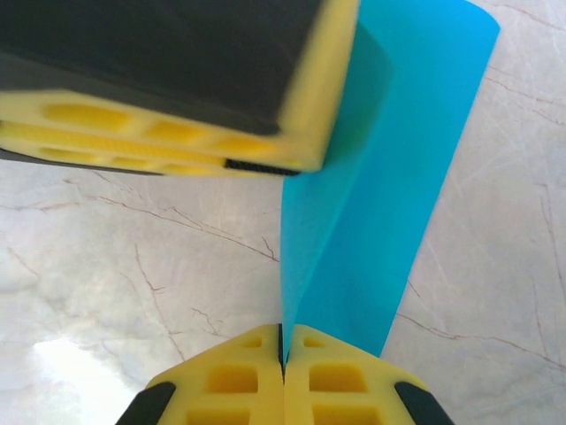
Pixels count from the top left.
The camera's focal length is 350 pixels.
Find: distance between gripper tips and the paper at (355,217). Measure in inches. 1.8 inches
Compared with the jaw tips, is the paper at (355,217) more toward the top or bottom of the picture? top
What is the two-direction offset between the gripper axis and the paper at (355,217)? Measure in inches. 0.9 inches to the right, 0.9 inches up
